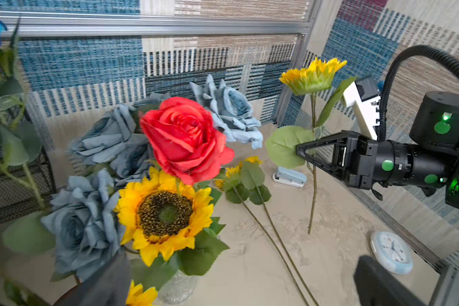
- Please work out how wide the red rose at 189,145 is. In inches, please. Answer in JSON.
- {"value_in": 2.2}
- The sunflower at 162,211 is how far from the camera? In inches, please. Answer in JSON.
- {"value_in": 8.8}
- Check the length of the red rose at 189,145. In inches, please. Answer in JSON.
- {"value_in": 3.1}
